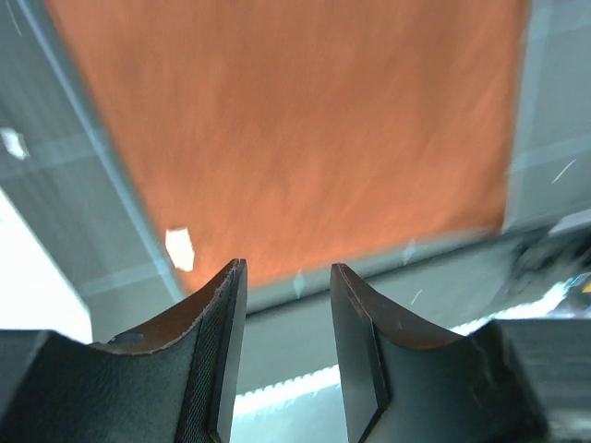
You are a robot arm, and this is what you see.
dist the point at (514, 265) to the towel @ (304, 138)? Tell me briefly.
Straight line: 0.276 m.

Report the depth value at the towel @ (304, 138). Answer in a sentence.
It's 0.260 m away.

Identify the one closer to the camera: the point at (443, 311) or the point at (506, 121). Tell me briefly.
Closer: the point at (506, 121)

